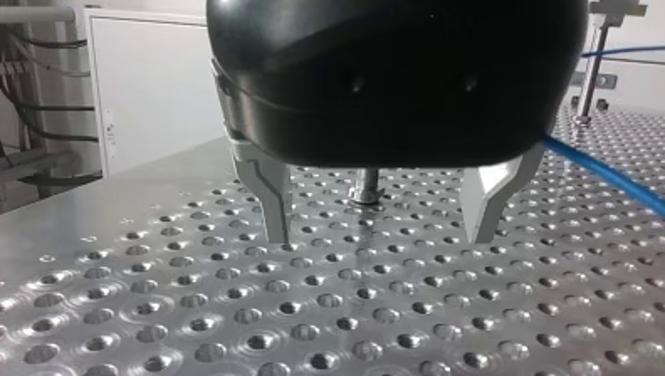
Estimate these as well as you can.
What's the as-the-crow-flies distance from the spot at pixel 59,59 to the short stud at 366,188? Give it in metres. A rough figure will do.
1.87 m.
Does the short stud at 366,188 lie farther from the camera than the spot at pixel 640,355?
Yes.
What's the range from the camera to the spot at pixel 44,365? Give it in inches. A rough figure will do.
5 in.
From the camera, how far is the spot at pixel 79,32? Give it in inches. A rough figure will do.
71 in.
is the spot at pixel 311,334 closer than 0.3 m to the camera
Yes.
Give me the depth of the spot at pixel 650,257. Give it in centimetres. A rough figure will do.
22 cm.
